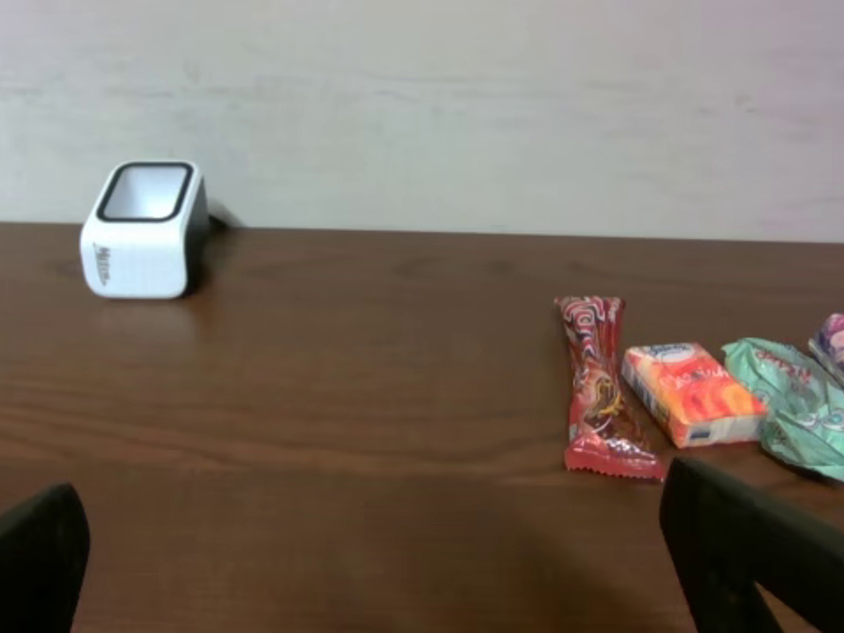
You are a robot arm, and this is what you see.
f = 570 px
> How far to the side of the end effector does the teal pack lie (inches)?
Right: 9.6 inches.
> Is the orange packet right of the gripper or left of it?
Right.
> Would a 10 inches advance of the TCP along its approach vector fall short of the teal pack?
Nope.
